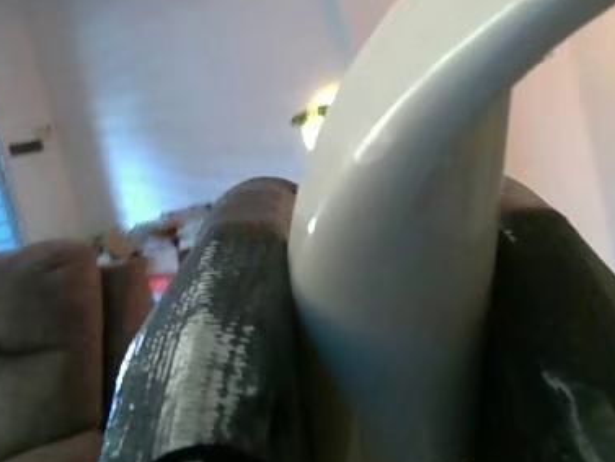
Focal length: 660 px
1. How far off is the surface at (x=340, y=461) from whoever took this picture? Measure in cm. Leave out the unit.
7.4
2. Does the gap between the lens and the surface at (x=405, y=433) exceed 15 cm?
No.
3. camera to the surface at (x=473, y=229) distance pls
Measure in cm. Leave out the unit.
6.2
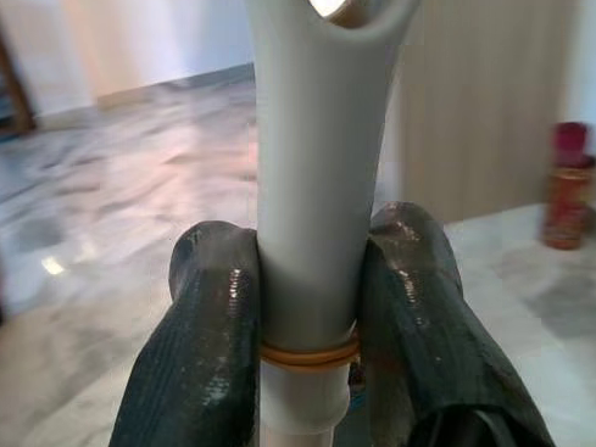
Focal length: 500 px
4. How far off is the surface at (x=307, y=247) from whoever took this picture? Measure in cm. Leave out the unit.
8.2
5. Does the gap between the lens and the surface at (x=329, y=305) exceed 3 cm?
Yes.
6. camera to the surface at (x=394, y=281) distance pls
Measure in cm. Leave out the unit.
7.8
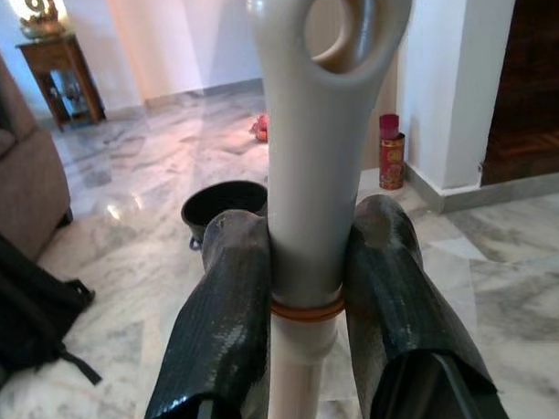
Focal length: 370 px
7. How far off is the surface at (x=295, y=174) from whoever took this picture? Measure in cm. Leave out the unit.
7.5
8. Does the gap between the lens and the surface at (x=456, y=132) exceed 200 cm?
No.
9. camera to the surface at (x=140, y=342) distance pls
Measure in cm. Leave out the unit.
113.3
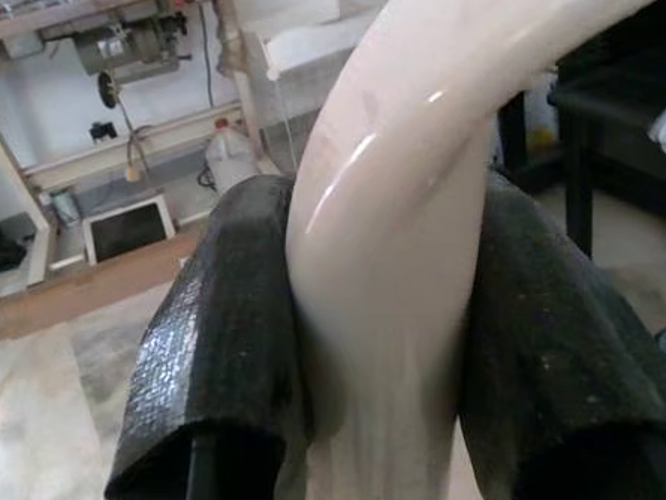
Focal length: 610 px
10. How far off is the surface at (x=581, y=104) from whoever took this picture? Measure in cm. Leave out the unit.
95.6
11. Does the gap between the lens and the surface at (x=353, y=280) exceed 2.6 cm?
Yes.
12. camera to the surface at (x=406, y=324) distance pls
Measure in cm. Leave out the unit.
6.6
